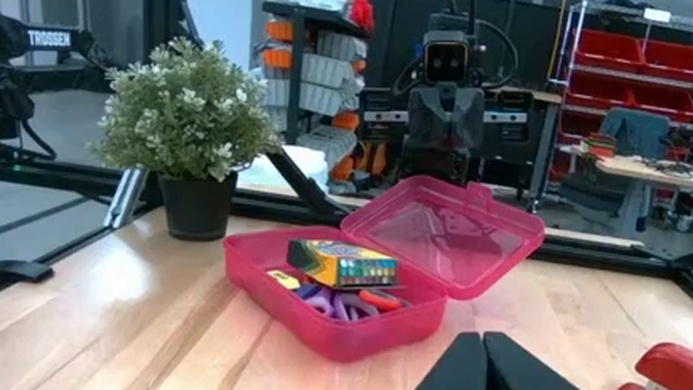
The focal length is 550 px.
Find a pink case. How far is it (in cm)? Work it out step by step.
Location: (459, 237)
Opposite edges: (266, 306), (539, 219)
Size in the image = √((539 - 266)² + (306 - 219)²) = 287 px
Real size ≈ 29.2 cm
Distance = focal length × real size / size in the image = 550 × 29.2 / 287 = 56.0 cm
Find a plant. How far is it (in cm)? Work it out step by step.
Location: (184, 122)
Opposite edges: (106, 101), (267, 117)
Size in the image = √((267 - 106)² + (117 - 101)²) = 162 px
Real size ≈ 16.1 cm
Distance = focal length × real size / size in the image = 550 × 16.1 / 162 = 54.7 cm
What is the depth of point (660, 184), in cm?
236.9
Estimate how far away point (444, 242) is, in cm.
61.0
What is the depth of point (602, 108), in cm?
370.8
